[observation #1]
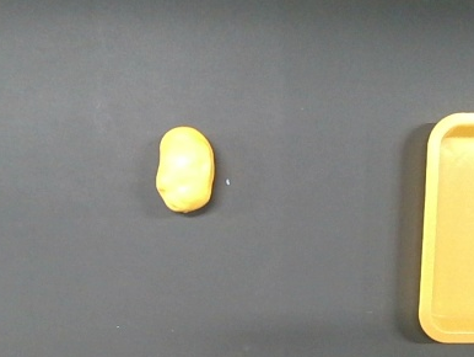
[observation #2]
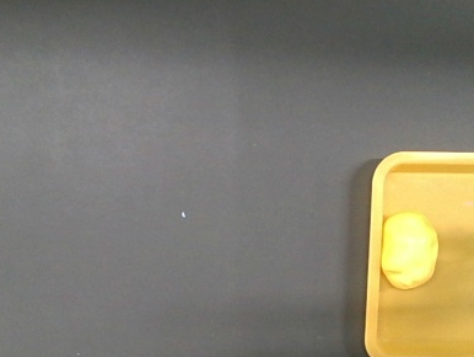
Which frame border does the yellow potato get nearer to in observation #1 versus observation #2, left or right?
left

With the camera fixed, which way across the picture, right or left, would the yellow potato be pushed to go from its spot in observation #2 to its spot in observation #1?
left

